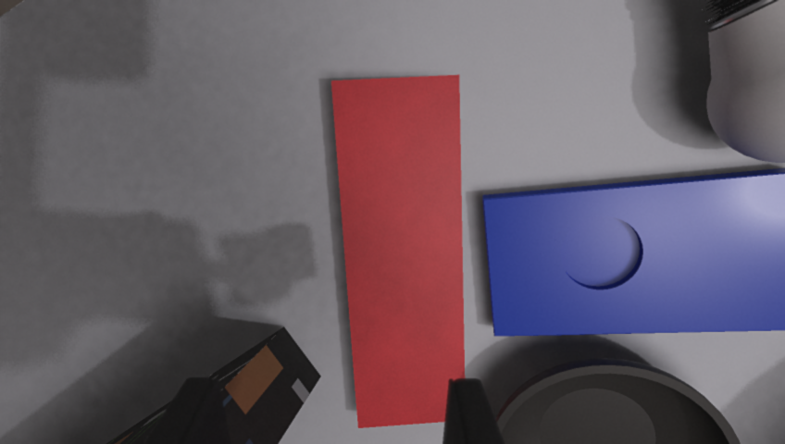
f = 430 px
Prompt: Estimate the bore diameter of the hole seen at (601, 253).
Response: Around 0.03 m.

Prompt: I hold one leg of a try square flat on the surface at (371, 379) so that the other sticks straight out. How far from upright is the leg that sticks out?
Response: Around 14°.

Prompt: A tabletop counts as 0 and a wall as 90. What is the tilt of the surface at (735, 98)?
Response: Around 67°.

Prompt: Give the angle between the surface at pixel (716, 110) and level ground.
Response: Around 89°.

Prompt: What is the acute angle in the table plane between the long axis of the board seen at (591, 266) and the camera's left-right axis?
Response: Around 7°.

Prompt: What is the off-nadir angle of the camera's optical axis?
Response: Around 17°.

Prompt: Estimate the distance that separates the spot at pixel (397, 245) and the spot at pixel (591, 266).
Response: Around 0.08 m.

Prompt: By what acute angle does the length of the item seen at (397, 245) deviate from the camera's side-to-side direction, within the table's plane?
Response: Around 87°.

